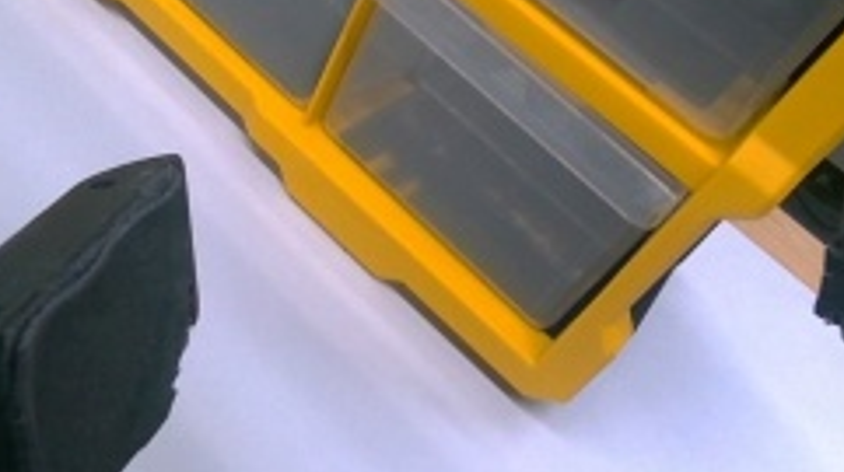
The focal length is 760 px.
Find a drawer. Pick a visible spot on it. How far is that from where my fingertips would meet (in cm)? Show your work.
Where the fingertips would meet: at (510, 184), depth: about 11.2 cm
Drawer: at (516, 173), depth: about 24.4 cm
Forward = object depth - fingertip depth = 24.4 - 11.2 = 13.2 cm
Right of the fingertips: about 1.2 cm
Down from the fingertips: about 0.4 cm
Distance = sqrt(forward^2 + right^2 + down^2) = sqrt(13.2^2 + 1.2^2 + 0.4^2) = 13.3 cm
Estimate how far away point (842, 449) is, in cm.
33.2
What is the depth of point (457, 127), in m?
0.251
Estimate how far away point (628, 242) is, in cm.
22.7
